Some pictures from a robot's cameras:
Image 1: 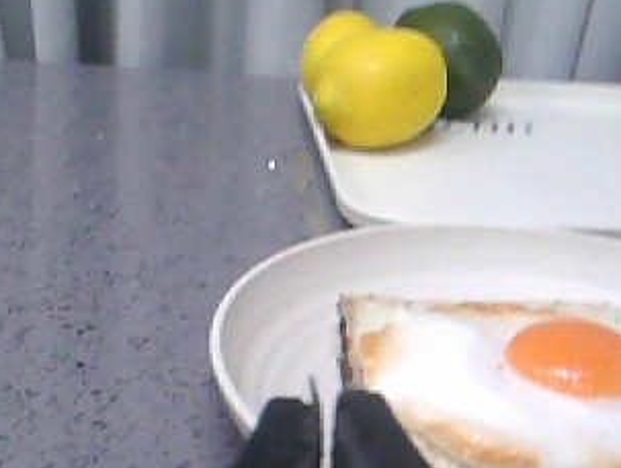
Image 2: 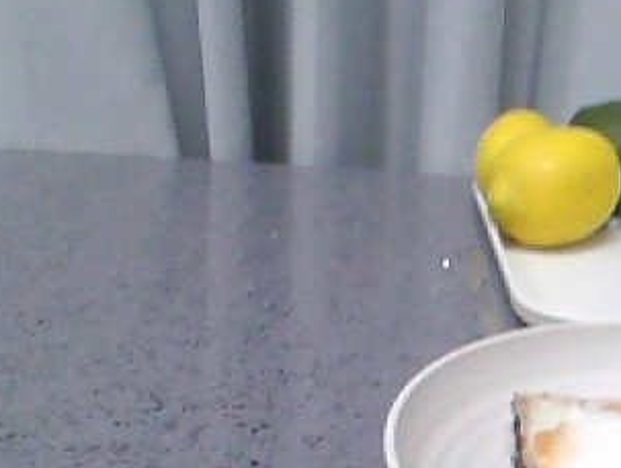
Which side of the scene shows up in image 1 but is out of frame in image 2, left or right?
right
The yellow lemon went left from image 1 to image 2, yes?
no
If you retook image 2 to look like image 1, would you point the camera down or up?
down
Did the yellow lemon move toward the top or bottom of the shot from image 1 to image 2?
bottom
